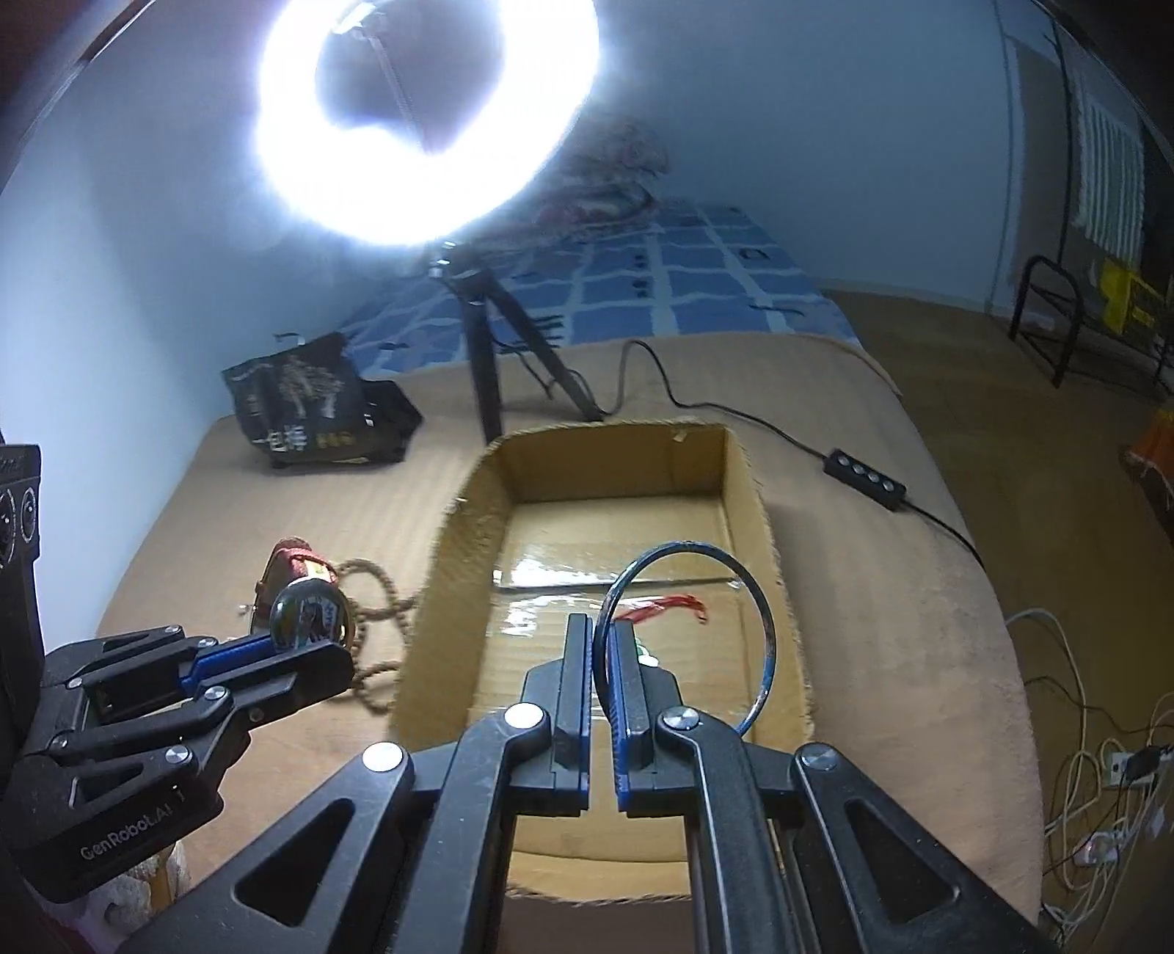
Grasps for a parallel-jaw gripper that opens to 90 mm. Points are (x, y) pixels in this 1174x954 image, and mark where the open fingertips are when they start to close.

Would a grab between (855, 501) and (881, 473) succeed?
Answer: Yes

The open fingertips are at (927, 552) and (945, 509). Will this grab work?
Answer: No

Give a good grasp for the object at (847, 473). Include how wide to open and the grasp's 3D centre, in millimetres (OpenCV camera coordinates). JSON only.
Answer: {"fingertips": [[875, 517], [898, 478]], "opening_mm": 54, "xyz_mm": [227, -10, 292]}

